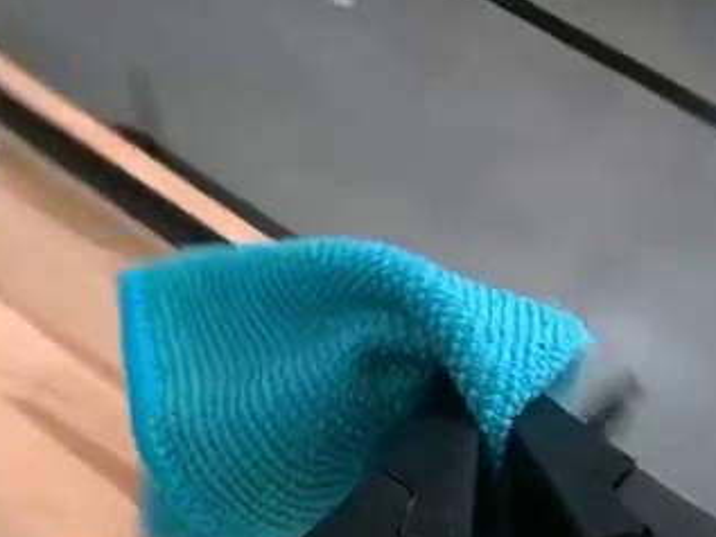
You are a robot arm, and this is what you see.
From the camera's point of view, which is nearer: point (71, 495) or the turquoise towel at (466, 380)?
the turquoise towel at (466, 380)

Is it the case that point (676, 477) is closer to the camera than point (710, 111)?
yes

Please tell me whether point (409, 37) or point (184, 197) is farther from the camera.
point (409, 37)

what is distance of point (498, 116) to the camera
I need it in centimeters.
168cm

